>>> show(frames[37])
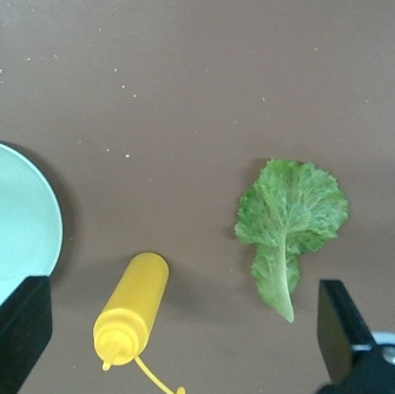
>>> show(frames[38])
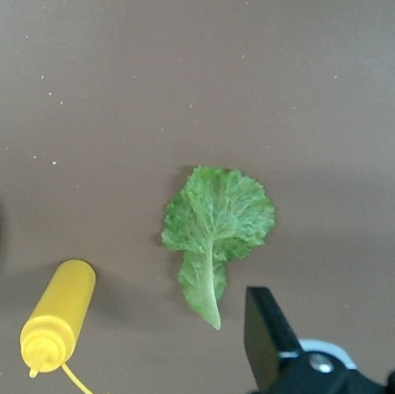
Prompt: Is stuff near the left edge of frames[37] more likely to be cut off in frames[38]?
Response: yes

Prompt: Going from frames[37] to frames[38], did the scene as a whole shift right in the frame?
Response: no

